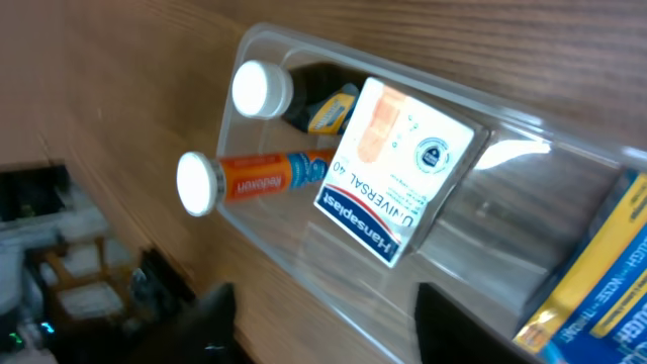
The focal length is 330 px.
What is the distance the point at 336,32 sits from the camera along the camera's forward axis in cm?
27.4

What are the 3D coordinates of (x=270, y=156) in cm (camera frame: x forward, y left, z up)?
(21.7, 3.3, 1.6)

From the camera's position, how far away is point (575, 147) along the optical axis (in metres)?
0.189

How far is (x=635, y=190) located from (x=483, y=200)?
8.1 centimetres

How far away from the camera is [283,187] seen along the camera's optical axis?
0.221 metres

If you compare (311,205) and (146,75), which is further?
(146,75)

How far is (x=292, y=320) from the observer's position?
1.141 ft

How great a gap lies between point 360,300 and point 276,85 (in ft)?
0.673

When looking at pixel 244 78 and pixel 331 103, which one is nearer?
pixel 244 78

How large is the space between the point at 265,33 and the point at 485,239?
0.879 ft

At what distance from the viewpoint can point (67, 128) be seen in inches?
27.49

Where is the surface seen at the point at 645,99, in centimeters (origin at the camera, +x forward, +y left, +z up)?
(17.0, -16.9, 4.2)

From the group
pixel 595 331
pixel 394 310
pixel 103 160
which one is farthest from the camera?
pixel 103 160

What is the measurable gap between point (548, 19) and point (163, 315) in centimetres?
50.0

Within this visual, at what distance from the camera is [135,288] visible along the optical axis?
1.615ft

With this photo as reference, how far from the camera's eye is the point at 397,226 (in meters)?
0.214

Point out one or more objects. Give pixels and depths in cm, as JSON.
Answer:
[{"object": "plaster box", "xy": [396, 167], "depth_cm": 21.0}, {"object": "orange tube", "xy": [265, 176], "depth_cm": 20.7}, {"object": "container", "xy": [506, 131], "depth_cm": 20.9}, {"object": "white cap", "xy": [261, 88], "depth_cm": 17.4}, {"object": "blue box", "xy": [596, 273], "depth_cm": 15.9}]

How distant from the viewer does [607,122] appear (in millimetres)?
179
